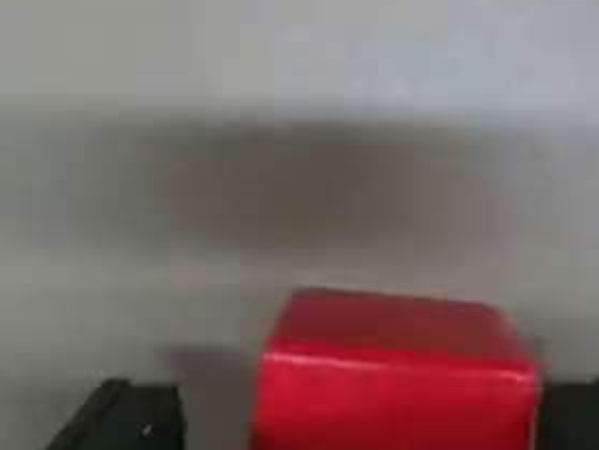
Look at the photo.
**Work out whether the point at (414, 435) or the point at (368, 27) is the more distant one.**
The point at (368, 27)

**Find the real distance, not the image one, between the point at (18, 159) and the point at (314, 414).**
9.5 centimeters

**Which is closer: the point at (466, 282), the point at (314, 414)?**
The point at (314, 414)

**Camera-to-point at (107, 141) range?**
19.8 centimeters

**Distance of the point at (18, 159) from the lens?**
20.0 centimeters

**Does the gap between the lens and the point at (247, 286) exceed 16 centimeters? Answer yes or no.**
Yes

